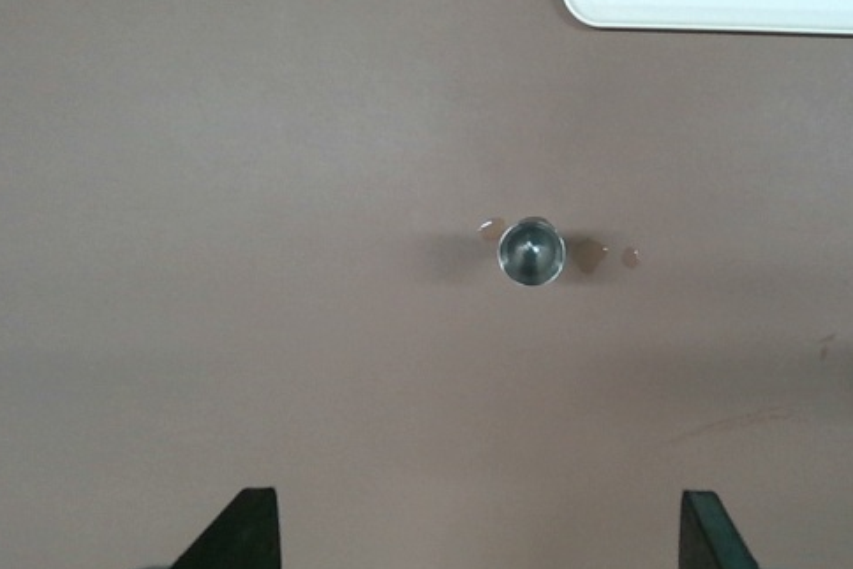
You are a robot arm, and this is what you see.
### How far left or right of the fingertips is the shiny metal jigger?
right by 1.6 centimeters

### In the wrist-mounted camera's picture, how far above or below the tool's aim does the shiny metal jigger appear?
up by 4.7 centimeters

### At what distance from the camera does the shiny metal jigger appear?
56.6 centimeters

